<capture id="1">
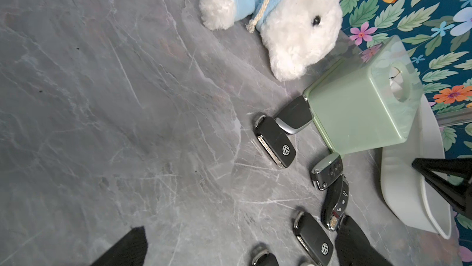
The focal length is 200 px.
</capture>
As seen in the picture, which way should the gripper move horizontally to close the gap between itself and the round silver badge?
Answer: Right.
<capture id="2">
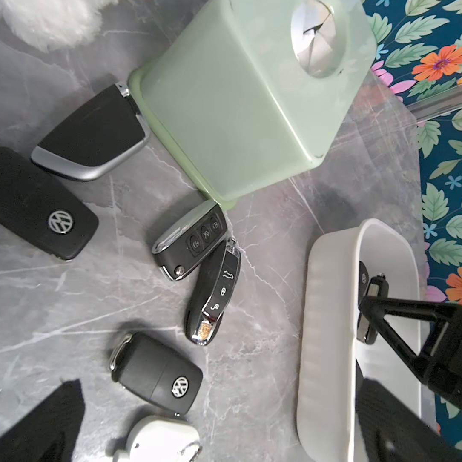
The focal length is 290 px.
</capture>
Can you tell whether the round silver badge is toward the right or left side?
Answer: Left.
